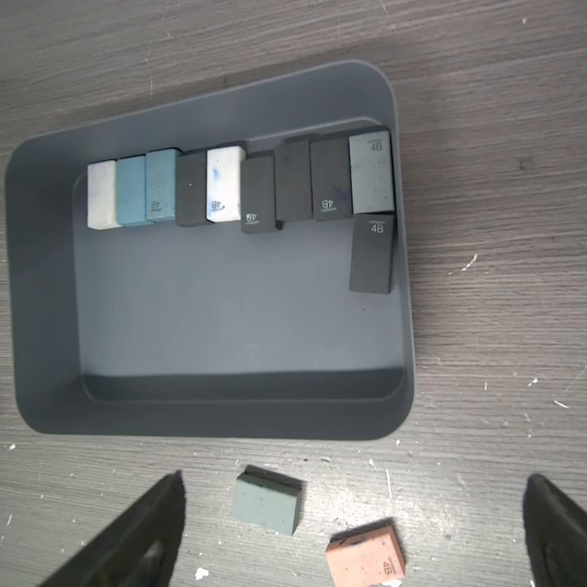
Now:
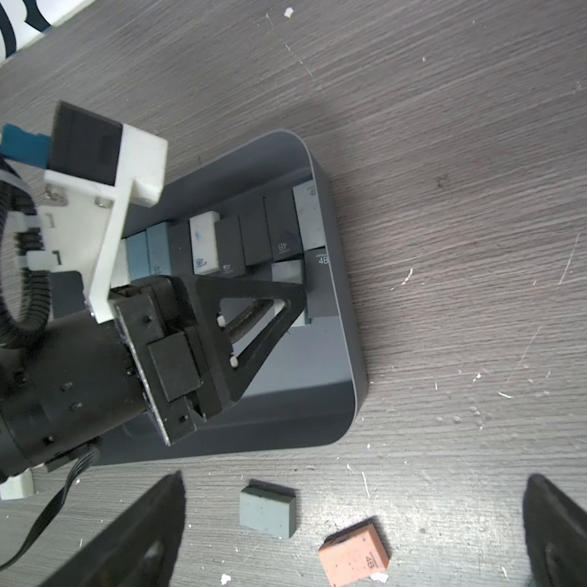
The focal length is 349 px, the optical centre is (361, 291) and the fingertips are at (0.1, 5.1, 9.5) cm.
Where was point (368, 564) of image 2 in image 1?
[385, 570]
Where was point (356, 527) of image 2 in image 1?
[372, 528]
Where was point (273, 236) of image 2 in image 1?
[317, 190]
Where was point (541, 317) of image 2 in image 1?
out of view
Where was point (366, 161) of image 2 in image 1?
[438, 124]
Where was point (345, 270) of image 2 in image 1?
[405, 244]
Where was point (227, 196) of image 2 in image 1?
[258, 133]
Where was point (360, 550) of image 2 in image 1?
[378, 555]
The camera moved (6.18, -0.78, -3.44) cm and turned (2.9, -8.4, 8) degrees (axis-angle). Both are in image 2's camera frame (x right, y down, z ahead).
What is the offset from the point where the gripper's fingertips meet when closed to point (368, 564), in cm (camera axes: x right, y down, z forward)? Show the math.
Match in image 1: (385, 570)
Lens distortion: small
Corrected for the turn = (385, 570) rotated by (-2.9, 8.4, -8) degrees = (483, 599)
Disparity in x = 483 - 368 = 115 px
Pixels from centre = 483 - 361 = 122 px
Depth = (focal length * move right - pixels from centre * move ahead) / disparity = (349 * 6.18 - 122 * (-3.44)) / 115 = (2156.82 - (-419.68)) / 115 = 2576.5 / 115 = 22.4 cm
Right of the camera ≈ 0.5 cm
Down from the camera ≈ 16.4 cm
Offset = (right, down, depth) - fingertips = (0.5, 16.4, 22.4) - (0.1, 5.1, 9.5) = (0.4, 11.3, 12.9) cm
Between the fingers? no
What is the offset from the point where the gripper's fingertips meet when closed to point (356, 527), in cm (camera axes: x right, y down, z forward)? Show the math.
Match in image 1: (372, 528)
Lens distortion: small
Corrected for the turn = (372, 528) rotated by (-2.9, 8.4, -8) degrees = (462, 553)
Disparity in x = 462 - 356 = 106 px
Pixels from centre = 462 - 361 = 101 px
Depth = (focal length * move right - pixels from centre * move ahead) / disparity = (349 * 6.18 - 101 * (-3.44)) / 106 = (2156.82 - (-347.44)) / 106 = 2504.26 / 106 = 23.6 cm
Right of the camera ≈ -0.3 cm
Down from the camera ≈ 14.9 cm
Offset = (right, down, depth) - fingertips = (-0.3, 14.9, 23.6) - (0.1, 5.1, 9.5) = (-0.4, 9.8, 14.1) cm
Between the fingers? no
